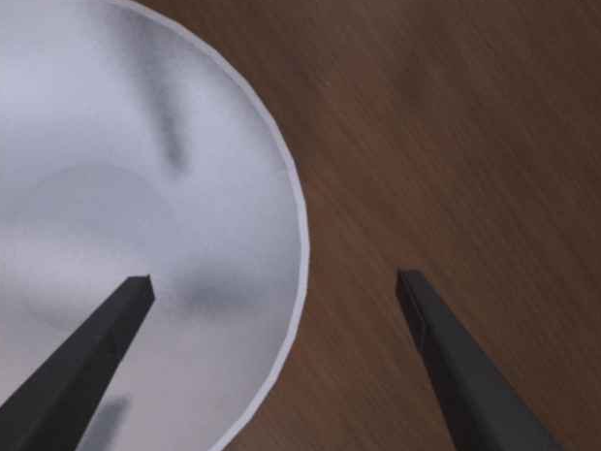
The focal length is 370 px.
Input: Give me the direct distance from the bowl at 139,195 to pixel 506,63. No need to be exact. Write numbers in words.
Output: One hundred ninety-nine millimetres
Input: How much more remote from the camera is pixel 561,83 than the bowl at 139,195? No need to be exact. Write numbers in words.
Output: Thirty millimetres
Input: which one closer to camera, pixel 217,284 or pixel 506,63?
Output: Pixel 217,284
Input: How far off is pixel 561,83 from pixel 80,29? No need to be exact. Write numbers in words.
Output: Two hundred thirty-two millimetres
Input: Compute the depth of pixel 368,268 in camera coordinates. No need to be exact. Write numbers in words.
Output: One hundred eighty-four millimetres
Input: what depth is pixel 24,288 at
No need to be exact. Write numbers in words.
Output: One hundred sixty-three millimetres
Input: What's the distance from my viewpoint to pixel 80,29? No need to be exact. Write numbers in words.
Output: One hundred thirty-nine millimetres
